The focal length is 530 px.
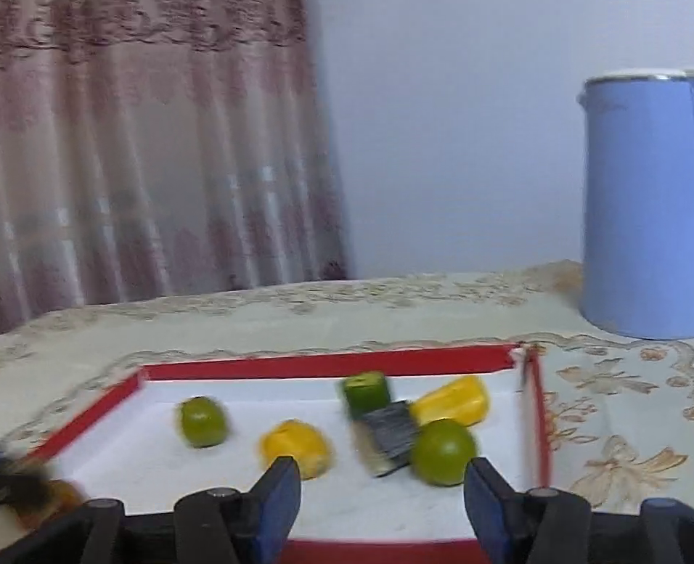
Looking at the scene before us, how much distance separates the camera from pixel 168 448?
14.15 inches

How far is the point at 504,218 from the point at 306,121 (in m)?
0.61

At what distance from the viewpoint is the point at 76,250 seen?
1.05m

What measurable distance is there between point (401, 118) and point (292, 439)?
3.789ft

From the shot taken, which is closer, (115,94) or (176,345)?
(176,345)

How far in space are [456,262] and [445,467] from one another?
1113mm

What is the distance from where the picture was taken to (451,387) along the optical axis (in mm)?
328

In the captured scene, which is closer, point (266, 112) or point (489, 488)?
point (489, 488)

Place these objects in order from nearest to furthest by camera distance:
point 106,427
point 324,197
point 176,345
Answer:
point 106,427 → point 176,345 → point 324,197

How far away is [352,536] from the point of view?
0.25 meters

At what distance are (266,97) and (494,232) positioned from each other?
2.241ft

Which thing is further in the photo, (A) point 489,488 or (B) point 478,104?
(B) point 478,104

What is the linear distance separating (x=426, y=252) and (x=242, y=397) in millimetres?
1033

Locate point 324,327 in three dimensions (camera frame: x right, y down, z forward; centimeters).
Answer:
(-2.3, 4.8, 57.1)

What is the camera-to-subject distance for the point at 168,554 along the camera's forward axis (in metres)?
0.08

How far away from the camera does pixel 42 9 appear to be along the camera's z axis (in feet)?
2.94

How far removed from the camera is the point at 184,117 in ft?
3.92

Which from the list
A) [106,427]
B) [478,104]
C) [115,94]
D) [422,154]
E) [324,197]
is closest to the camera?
[106,427]

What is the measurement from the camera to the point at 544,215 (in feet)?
3.89

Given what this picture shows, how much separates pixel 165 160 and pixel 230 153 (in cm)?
20.6

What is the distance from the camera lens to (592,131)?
0.44 metres

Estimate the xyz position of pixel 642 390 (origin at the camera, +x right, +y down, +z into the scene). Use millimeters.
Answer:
(205, 72, 331)

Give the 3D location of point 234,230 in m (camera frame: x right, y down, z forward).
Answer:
(-0.286, -0.133, 1.352)
